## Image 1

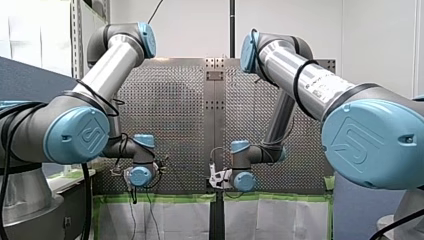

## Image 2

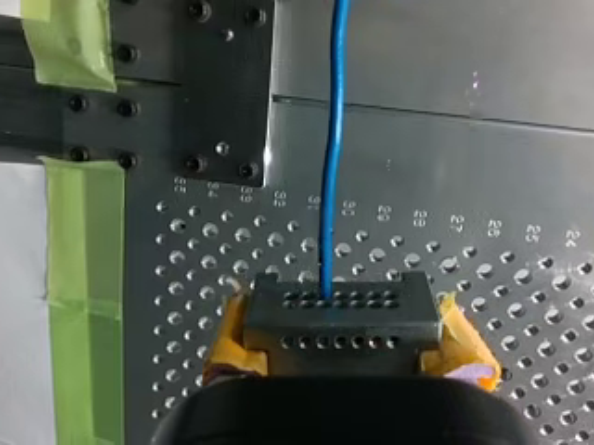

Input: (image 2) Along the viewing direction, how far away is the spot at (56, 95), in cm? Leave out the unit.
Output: 33.8
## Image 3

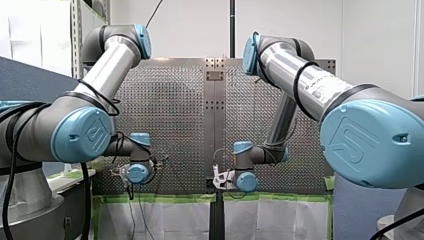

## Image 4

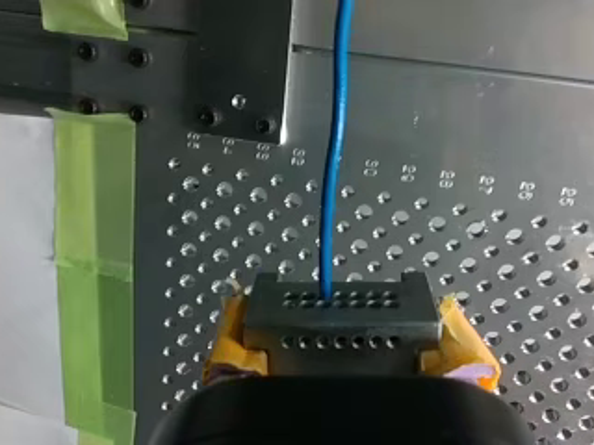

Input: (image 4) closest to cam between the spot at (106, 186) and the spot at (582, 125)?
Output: spot at (582, 125)
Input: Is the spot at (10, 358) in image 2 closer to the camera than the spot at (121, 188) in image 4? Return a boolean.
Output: false
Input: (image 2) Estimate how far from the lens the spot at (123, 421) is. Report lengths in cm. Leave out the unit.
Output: 38.0
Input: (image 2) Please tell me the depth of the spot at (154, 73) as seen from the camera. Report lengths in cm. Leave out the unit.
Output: 31.9
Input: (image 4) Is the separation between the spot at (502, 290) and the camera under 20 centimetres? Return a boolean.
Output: false
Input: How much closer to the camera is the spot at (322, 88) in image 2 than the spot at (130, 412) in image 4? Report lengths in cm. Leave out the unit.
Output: 7.6
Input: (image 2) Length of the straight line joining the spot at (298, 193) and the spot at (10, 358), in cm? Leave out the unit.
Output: 23.3
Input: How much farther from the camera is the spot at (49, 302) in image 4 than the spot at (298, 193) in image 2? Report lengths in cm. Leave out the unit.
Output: 5.1
